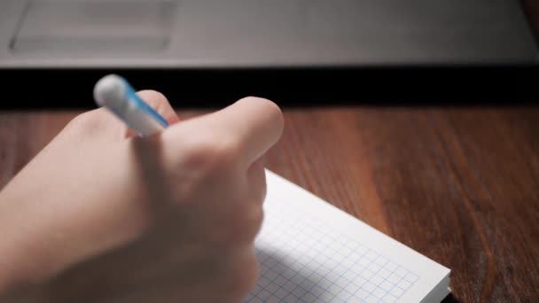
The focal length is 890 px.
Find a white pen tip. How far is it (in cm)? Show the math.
Location: (109, 91)
Opposite edges: (102, 105), (117, 75)
Size in pixels = sqrt((117 - 102)^2 + (105 - 75)^2) = 34 px
Physical size ≈ 1.1 cm
Depth = focal length * physical size / size in pixels = 890 * 1.1 / 34 = 28.8 cm
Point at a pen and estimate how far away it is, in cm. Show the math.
Location: (128, 105)
Opposite edges: (97, 81), (160, 131)
Size in pixels = sqrt((160 - 97)^2 + (131 - 81)^2) = 80 px
Physical size ≈ 2.8 cm
Depth = focal length * physical size / size in pixels = 890 * 2.8 / 80 = 31.1 cm
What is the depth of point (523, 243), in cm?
44.9
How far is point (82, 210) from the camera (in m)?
0.331
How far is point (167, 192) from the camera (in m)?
0.322
